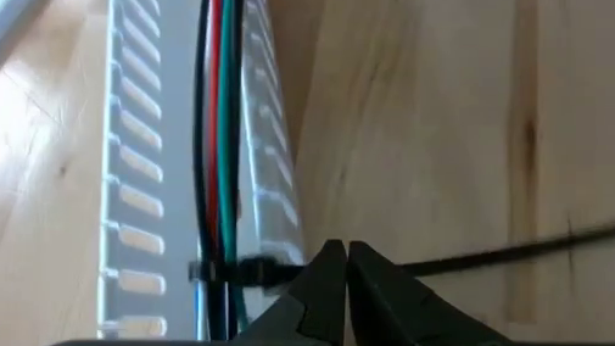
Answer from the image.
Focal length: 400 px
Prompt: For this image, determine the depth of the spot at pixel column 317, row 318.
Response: 2.5 inches

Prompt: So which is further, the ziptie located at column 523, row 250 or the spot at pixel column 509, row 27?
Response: The spot at pixel column 509, row 27

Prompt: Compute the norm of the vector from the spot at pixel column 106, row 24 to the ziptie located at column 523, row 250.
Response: 8.6 inches

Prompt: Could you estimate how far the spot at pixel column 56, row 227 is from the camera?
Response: 6.7 inches

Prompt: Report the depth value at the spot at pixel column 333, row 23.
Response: 7.0 inches

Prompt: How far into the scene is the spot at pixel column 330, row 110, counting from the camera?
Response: 6.4 inches

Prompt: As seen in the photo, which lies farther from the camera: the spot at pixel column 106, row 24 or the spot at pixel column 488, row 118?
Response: The spot at pixel column 106, row 24

